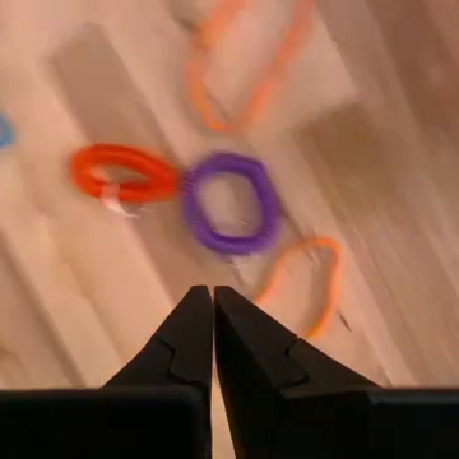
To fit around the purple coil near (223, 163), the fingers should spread 46 millimeters.
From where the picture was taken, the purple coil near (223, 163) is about 200 millimeters away.
